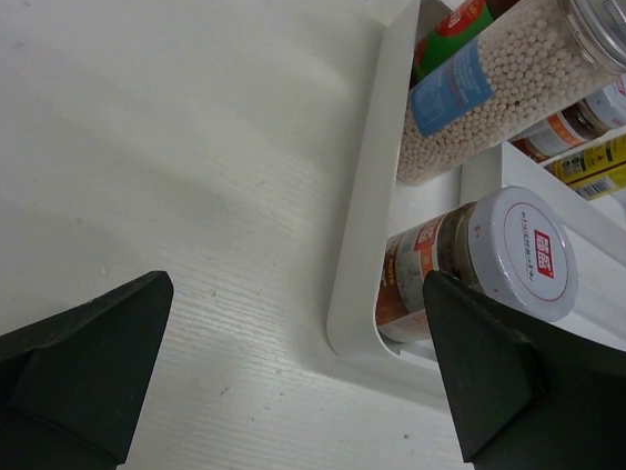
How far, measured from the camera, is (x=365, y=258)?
0.226 metres

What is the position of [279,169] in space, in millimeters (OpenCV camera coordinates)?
(-20, -38, 251)

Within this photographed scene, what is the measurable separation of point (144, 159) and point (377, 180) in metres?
0.125

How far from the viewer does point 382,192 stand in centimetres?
23.8

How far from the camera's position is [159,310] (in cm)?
14.2

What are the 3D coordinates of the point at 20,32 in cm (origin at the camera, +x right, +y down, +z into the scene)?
(-13.6, -9.4, 19.7)

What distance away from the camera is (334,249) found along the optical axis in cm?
25.4

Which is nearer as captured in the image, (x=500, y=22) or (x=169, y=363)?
(x=169, y=363)

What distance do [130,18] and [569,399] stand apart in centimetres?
25.6

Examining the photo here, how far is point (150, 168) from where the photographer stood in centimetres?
21.1

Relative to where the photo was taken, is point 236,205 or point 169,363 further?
point 236,205

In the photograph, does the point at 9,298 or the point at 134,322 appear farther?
the point at 9,298

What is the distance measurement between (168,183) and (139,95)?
1.95 inches

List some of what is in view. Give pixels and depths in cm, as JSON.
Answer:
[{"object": "white lid", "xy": [523, 255], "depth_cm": 18.3}]

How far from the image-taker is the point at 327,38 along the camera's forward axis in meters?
0.306

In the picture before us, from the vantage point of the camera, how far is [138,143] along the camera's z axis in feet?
0.692

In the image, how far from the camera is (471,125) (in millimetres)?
239

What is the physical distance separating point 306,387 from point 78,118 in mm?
171
